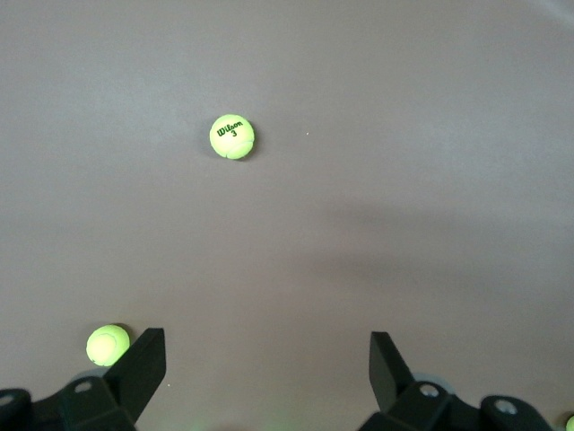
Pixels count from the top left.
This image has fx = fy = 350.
lateral gap from the jaws to the tennis ball at (x=231, y=135) (millimetres) ... 77 left
tool tip to the tennis ball at (x=231, y=135) along axis (millimetres) ... 370
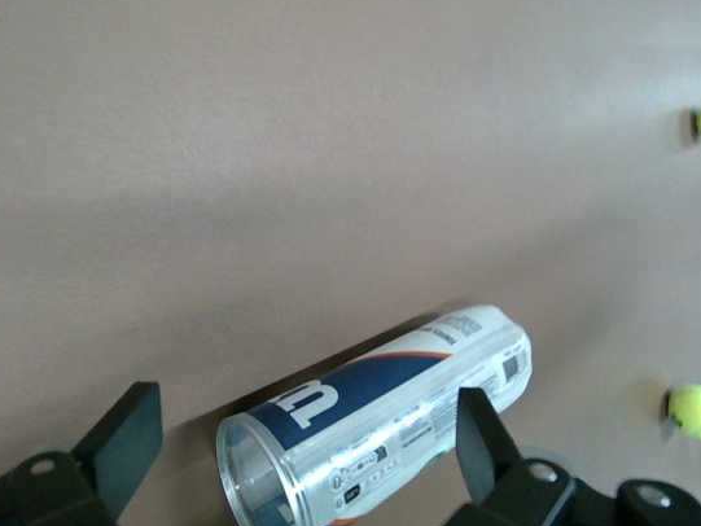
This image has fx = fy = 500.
lateral gap from the jaws to the can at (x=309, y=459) (millimetres) ... 5 left
tool tip to the can along axis (millimetres) ... 64
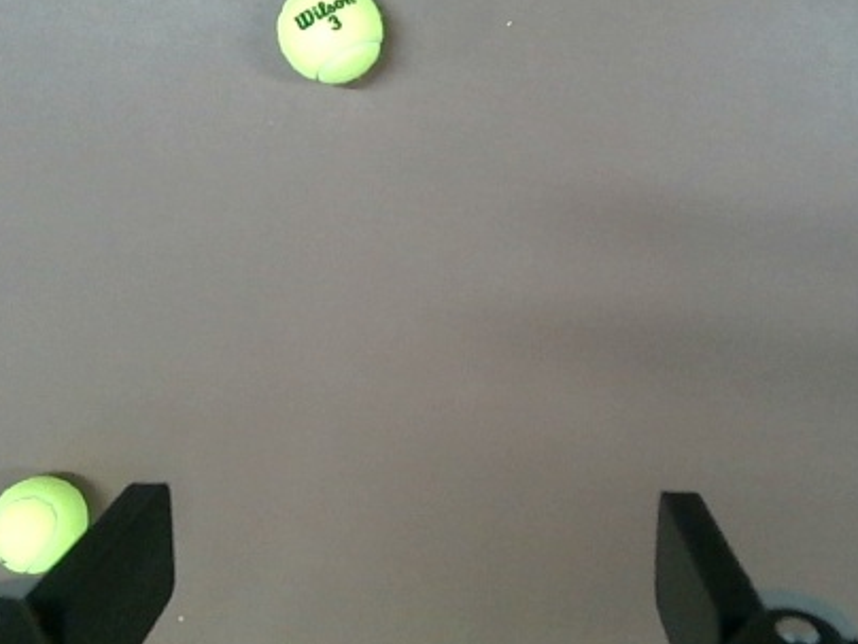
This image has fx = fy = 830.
lateral gap from the jaws to the tennis ball at (x=330, y=30) (millimetres) ... 77 left
tool tip to the tennis ball at (x=330, y=30) along axis (millimetres) ... 370
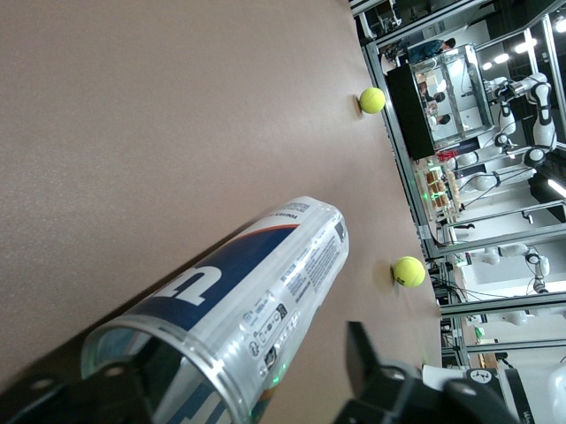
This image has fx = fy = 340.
lateral gap from the jaws to the can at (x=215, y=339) (millimetres) ... 16 left
